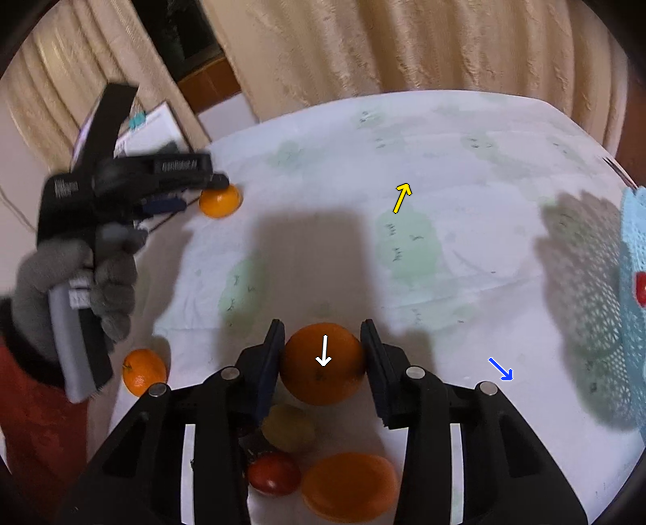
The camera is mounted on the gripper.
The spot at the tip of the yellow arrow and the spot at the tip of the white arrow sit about 6.3 in from each other.
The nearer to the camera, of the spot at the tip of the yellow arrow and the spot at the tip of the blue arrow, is the spot at the tip of the blue arrow.
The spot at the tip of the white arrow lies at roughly 3.6 in from the camera.
